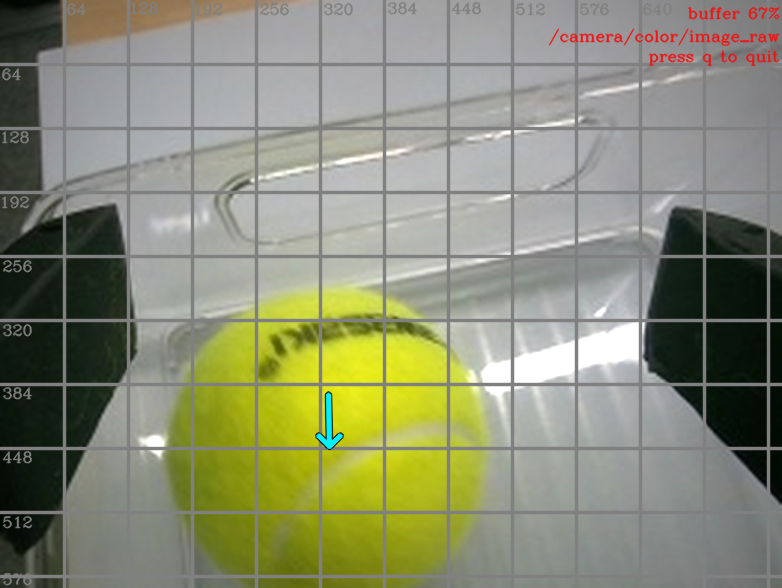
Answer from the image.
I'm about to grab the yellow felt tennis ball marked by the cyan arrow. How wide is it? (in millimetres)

65 mm

